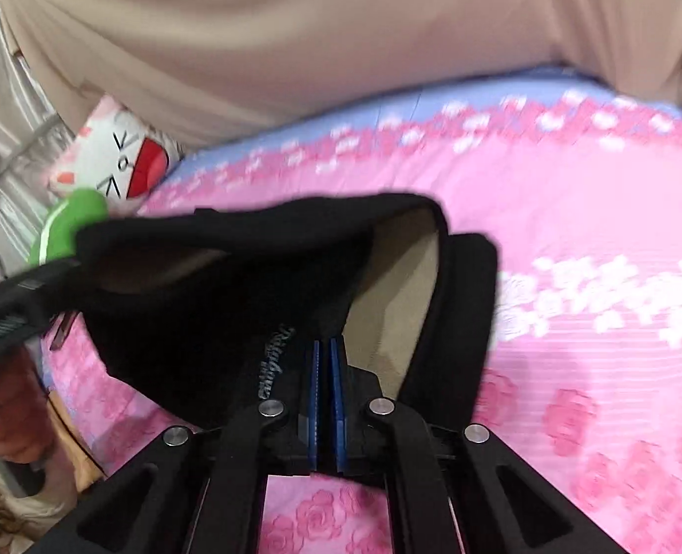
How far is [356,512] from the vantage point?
0.453 ft

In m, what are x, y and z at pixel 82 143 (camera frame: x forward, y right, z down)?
(0.599, -0.768, -0.401)

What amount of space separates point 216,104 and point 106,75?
0.399 meters

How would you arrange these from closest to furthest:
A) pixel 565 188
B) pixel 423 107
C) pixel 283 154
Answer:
pixel 565 188 → pixel 423 107 → pixel 283 154

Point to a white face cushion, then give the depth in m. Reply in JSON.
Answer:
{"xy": [120, 157], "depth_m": 0.654}

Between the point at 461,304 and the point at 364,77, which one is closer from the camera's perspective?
the point at 461,304

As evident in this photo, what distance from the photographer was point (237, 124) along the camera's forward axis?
0.613 meters

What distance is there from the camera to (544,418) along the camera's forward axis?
12.9 centimetres

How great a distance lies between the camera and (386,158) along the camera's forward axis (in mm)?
378

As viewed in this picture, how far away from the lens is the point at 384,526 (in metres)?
0.127

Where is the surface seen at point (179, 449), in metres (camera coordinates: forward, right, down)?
(0.060, -0.040, 0.044)

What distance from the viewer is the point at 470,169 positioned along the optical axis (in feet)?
0.995

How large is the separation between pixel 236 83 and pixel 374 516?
0.649 metres

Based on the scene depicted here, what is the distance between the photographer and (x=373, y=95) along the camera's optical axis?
1.588 feet

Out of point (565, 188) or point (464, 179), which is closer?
point (565, 188)

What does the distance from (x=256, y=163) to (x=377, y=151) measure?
0.259 m

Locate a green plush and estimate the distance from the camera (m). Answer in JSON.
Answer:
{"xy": [70, 222], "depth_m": 0.526}

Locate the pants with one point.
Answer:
[234, 296]

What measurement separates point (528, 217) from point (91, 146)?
3.360ft

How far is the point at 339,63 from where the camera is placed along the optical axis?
1.300 feet
